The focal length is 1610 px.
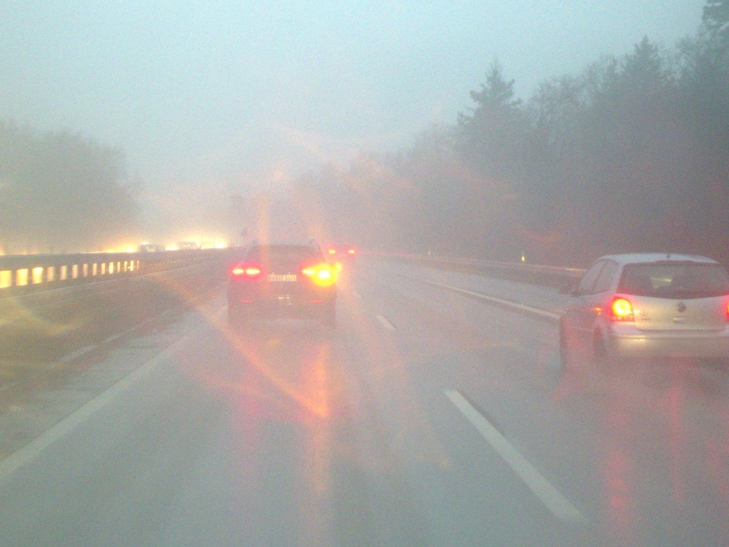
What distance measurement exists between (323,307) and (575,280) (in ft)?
32.5

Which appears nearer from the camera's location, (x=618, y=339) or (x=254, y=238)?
(x=618, y=339)

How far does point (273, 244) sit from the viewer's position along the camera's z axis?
25.7 metres

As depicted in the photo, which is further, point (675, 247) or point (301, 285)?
point (301, 285)

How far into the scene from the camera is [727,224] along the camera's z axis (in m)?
16.2

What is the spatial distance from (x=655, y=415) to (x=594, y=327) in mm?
1067

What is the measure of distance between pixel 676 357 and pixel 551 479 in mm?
6197

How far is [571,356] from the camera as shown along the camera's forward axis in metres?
16.2

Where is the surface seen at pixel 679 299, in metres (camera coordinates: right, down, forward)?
(3.17, 0.26, 16.22)

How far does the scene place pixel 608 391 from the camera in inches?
642

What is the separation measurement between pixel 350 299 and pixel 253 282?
1580mm

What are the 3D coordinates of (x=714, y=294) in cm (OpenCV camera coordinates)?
(352, 21, 1622)

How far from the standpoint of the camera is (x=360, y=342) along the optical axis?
84.4 ft

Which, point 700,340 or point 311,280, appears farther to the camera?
point 311,280

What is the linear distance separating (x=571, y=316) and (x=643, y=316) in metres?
0.72

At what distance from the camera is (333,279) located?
2595 cm

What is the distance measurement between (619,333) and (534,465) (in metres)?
5.61

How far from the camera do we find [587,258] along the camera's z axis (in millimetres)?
16358

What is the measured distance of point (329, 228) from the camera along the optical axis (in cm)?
2580

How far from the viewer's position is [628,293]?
1631 cm

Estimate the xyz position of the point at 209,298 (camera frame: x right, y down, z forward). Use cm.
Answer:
(-250, 40, 2583)
